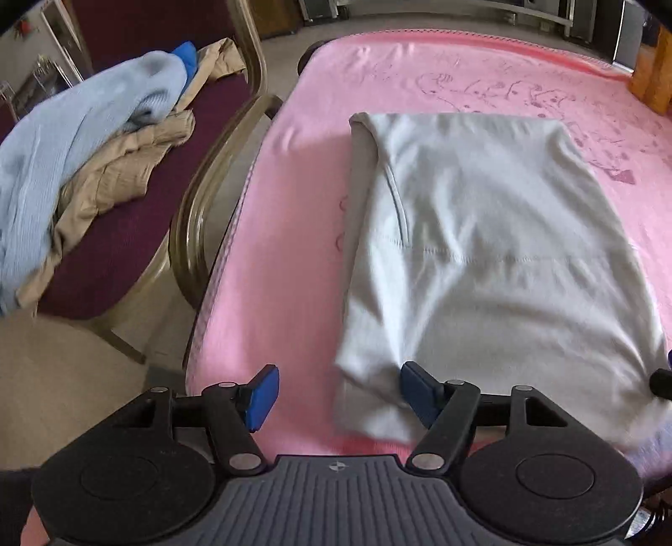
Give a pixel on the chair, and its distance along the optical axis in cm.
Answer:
(214, 168), 25.5 cm

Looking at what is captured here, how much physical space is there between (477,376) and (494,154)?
6.99 inches

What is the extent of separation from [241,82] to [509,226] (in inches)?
13.58

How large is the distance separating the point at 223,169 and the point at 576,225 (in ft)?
0.99

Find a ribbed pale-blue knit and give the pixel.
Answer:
(72,139)

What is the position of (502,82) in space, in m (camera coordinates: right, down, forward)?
(0.201, -0.263, 0.279)

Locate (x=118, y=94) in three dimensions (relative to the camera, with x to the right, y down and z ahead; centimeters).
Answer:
(-18.3, -16.8, 17.1)

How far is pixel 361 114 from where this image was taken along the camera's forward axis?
0.760 feet

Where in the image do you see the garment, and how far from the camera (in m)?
[483,252], 0.176 m

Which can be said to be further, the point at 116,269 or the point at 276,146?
the point at 276,146

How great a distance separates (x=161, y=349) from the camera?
65.0 cm

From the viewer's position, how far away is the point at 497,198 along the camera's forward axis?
19.3 centimetres

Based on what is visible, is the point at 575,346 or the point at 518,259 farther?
the point at 518,259

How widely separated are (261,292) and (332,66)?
0.35m

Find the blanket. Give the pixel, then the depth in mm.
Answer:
(290, 235), 218 mm

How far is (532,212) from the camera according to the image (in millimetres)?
183

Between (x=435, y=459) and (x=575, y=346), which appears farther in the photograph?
(x=575, y=346)

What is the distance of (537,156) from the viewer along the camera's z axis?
0.21m

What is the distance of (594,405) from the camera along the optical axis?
122 mm

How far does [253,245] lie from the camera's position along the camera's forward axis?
0.722 ft

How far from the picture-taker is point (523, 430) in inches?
2.57
